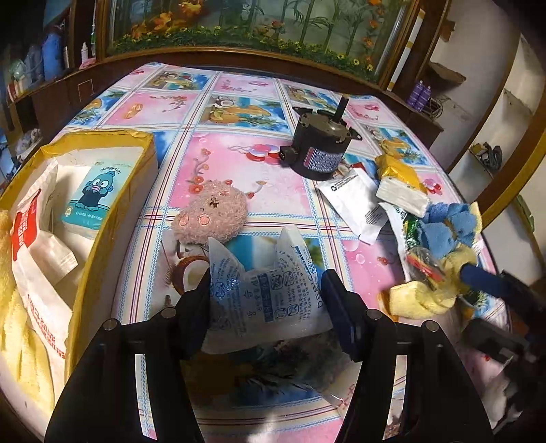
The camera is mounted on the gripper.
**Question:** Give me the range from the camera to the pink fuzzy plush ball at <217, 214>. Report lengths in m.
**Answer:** 0.136 meters

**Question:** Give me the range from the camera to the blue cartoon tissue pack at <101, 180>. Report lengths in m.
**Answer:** 0.133 meters

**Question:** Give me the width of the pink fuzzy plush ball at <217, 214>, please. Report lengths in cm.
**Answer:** 5.1 centimeters

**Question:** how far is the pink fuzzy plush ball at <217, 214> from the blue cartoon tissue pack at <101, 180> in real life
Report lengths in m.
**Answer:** 0.112 meters

